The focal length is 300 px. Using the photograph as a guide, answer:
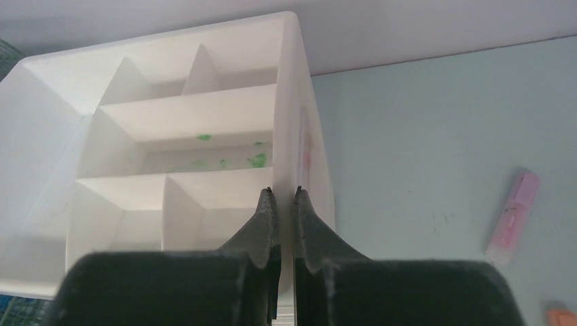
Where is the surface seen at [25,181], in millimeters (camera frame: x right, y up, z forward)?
(-213, -15, 238)

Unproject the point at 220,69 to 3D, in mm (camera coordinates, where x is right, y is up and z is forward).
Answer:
(-54, 75, 234)

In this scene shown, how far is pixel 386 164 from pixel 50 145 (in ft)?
1.233

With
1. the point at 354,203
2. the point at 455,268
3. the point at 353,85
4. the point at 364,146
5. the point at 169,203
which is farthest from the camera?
the point at 353,85

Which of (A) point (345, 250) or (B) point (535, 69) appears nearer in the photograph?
(A) point (345, 250)

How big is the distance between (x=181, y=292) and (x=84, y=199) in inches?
8.12

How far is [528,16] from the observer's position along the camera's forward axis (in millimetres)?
395

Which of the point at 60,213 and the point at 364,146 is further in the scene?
the point at 364,146

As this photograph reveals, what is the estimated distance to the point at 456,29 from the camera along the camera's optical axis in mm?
413

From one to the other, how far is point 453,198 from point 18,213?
44.2 cm

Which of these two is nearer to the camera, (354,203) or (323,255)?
(323,255)

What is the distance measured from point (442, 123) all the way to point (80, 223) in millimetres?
427

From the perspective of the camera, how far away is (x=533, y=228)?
13.10 inches

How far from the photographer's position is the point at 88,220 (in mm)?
196

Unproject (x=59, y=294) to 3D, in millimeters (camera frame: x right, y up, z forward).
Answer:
(-25, -14, 32)

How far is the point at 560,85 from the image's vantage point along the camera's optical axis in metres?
0.395

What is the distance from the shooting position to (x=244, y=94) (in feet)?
0.641

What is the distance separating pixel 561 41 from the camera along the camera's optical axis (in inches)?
16.56

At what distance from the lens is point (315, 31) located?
41.7cm

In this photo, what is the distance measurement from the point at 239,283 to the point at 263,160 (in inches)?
7.33

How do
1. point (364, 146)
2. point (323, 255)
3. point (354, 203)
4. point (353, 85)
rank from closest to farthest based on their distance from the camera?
point (323, 255), point (354, 203), point (364, 146), point (353, 85)

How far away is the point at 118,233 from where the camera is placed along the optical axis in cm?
21.3

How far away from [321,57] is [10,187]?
40.3 cm
